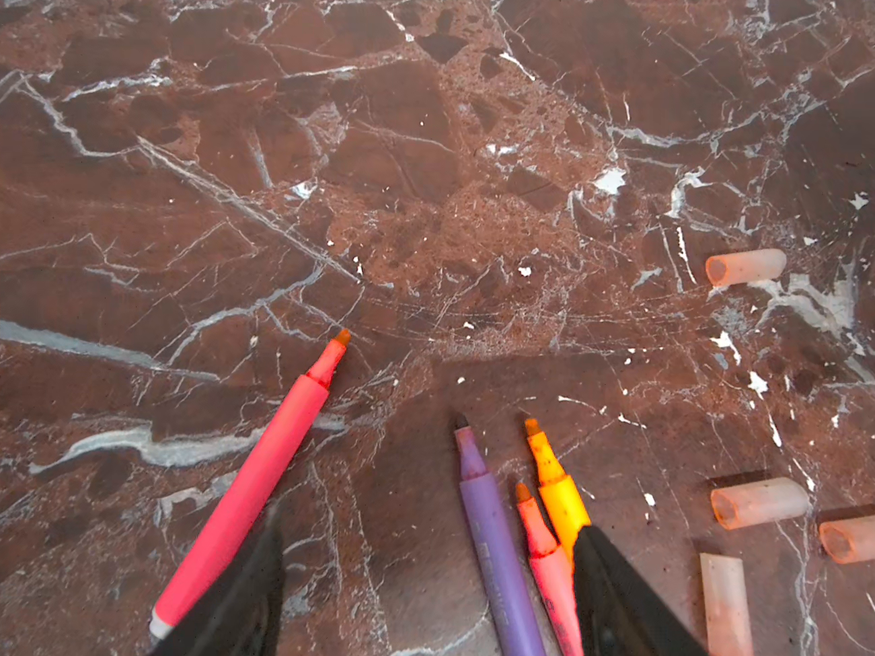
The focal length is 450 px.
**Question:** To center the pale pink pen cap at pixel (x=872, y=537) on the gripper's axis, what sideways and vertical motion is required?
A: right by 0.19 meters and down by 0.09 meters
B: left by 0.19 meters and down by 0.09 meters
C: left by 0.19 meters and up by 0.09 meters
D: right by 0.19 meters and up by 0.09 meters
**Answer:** A

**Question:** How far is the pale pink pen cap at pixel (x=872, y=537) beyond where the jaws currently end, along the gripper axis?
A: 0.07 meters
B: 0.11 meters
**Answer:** A

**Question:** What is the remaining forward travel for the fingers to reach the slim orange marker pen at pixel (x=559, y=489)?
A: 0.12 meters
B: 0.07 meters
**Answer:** B

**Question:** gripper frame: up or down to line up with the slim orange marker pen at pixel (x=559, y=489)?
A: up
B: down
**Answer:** B

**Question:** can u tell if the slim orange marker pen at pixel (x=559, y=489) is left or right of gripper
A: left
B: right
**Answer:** B

